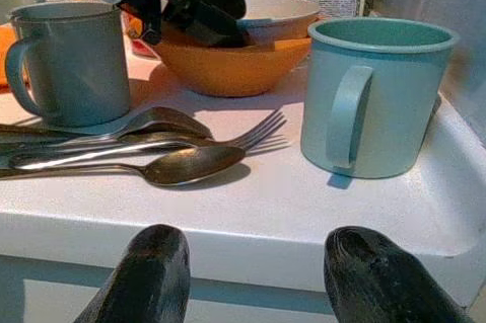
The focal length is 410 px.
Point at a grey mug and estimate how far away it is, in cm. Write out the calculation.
Pixel: (72, 64)
Opposite edges: (6, 71), (125, 58)
Apparent size = sqrt((125 - 6)^2 + (71 - 58)^2) = 120 px
Real size: about 8.6 cm
Depth = focal length * real size / apparent size = 410 * 8.6 / 120 = 29.4 cm
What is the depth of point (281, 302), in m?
0.244
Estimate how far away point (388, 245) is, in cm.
8.4
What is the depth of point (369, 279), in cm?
7.5
